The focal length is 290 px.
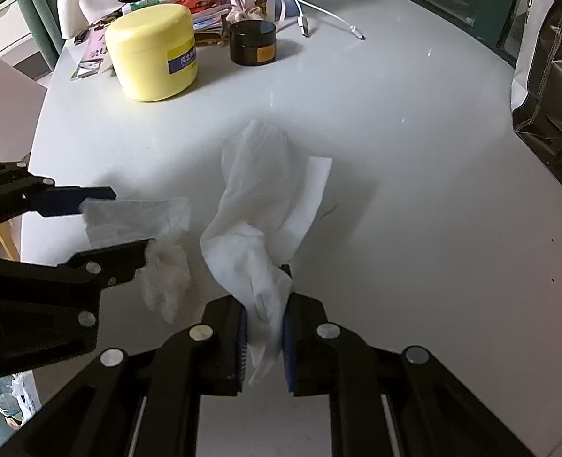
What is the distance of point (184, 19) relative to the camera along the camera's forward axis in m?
0.182

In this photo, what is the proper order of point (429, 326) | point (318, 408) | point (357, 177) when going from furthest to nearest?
point (357, 177) > point (429, 326) > point (318, 408)

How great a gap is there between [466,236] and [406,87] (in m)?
0.182

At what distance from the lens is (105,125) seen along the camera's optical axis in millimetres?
213

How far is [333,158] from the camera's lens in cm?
20.4

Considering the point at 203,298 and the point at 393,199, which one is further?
the point at 393,199

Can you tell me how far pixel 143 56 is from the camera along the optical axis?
0.596 ft

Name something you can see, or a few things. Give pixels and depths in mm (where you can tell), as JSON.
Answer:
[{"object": "tissue", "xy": [152, 226], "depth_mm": 145}, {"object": "liner", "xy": [6, 404]}]

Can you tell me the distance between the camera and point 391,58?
0.300 metres

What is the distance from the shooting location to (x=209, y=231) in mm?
120

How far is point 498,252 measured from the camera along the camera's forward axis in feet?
0.567

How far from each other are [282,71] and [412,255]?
0.215 m

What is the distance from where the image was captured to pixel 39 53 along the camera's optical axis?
1.565 feet

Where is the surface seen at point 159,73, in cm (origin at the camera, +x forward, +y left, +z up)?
(20.2, 10.2, 13.0)

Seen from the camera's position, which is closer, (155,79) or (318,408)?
(318,408)

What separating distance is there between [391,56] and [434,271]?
28.9cm

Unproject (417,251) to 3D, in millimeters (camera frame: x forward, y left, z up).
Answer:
(170, -88, -16)

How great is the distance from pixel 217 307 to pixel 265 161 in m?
0.068
